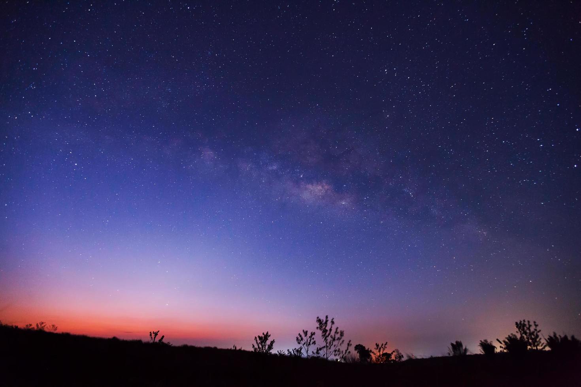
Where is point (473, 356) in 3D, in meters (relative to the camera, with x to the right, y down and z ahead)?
(9.82, 8.76, 15.05)

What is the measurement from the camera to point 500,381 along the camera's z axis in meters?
10.1

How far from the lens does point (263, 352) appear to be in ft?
46.4

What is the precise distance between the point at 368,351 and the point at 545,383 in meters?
19.4

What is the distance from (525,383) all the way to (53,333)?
64.3 ft

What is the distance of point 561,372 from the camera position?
10.4m

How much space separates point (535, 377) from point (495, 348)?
15.5 feet

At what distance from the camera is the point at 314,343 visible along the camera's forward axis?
18.0 m

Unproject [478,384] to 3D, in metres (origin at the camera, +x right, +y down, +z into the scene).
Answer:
(6.58, 6.72, 9.86)

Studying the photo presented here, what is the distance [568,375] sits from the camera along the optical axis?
32.9 feet

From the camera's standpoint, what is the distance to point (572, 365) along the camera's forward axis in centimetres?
1094

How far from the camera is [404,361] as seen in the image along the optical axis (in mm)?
15648

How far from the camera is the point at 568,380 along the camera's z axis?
9656mm

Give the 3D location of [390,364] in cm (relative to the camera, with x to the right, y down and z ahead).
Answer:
(519, 888, 1459)

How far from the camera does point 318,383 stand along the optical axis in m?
9.88
